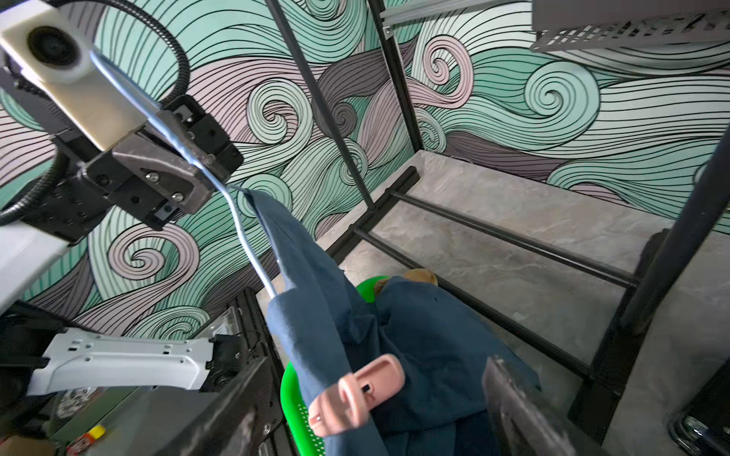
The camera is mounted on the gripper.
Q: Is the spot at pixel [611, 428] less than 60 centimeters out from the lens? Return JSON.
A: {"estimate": true}
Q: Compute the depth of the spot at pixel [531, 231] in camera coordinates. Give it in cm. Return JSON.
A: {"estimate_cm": 55.5}
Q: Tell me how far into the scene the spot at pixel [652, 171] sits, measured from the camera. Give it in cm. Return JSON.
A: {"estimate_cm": 46.6}
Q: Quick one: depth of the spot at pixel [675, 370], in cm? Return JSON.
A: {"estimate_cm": 33.9}
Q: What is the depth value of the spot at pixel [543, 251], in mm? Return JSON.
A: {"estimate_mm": 506}
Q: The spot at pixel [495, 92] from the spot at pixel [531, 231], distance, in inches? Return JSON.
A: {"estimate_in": 12.5}
